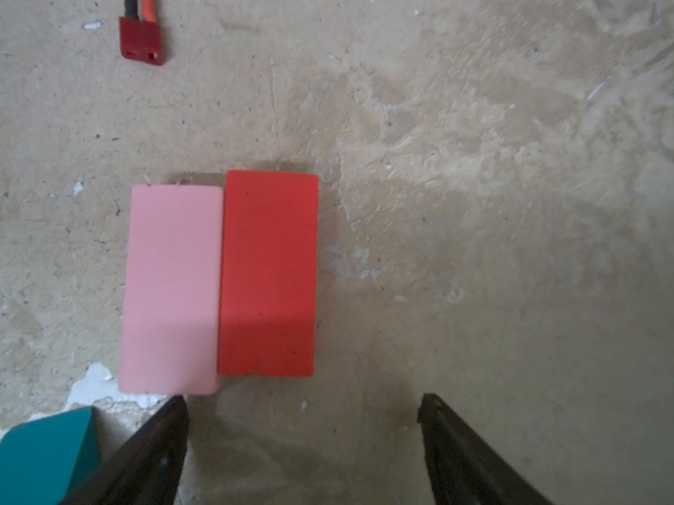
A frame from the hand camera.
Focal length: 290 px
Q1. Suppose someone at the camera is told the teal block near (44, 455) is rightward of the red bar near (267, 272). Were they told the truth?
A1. no

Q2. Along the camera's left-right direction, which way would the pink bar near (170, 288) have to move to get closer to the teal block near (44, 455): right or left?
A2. left

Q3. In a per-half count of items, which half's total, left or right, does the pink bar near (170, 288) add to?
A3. left

